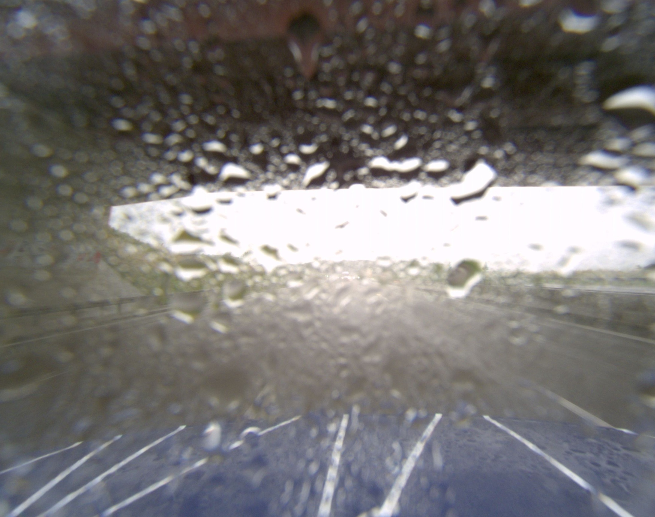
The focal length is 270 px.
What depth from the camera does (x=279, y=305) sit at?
52.6 ft

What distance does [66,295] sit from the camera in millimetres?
15030

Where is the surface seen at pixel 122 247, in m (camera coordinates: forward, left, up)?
(23.93, 16.67, 0.83)

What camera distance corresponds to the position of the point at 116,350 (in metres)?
6.91

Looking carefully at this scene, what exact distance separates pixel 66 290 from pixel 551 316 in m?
22.5

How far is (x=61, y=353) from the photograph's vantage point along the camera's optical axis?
693 cm

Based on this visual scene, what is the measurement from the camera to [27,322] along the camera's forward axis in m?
12.0

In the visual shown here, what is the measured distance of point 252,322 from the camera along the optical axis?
33.3 ft

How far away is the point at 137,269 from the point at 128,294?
409cm

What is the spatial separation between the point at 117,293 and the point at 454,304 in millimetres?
20001

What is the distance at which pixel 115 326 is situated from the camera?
10880 millimetres

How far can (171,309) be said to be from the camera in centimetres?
1546

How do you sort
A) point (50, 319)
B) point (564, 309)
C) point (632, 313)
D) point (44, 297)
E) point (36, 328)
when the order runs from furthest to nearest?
1. point (44, 297)
2. point (50, 319)
3. point (36, 328)
4. point (564, 309)
5. point (632, 313)

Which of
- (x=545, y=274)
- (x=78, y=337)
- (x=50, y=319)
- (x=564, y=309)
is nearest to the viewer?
(x=564, y=309)

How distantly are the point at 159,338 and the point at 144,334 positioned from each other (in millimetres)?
1221

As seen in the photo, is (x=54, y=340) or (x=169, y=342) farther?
(x=54, y=340)

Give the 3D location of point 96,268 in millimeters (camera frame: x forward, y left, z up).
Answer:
(18263, 14306, -730)

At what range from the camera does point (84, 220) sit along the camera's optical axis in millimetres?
16921

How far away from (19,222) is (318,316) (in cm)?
1472

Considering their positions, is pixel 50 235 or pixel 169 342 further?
pixel 50 235

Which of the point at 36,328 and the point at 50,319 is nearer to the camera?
the point at 36,328

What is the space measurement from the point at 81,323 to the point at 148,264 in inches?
519

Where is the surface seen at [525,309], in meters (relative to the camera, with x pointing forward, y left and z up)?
(10.32, -8.05, -2.05)
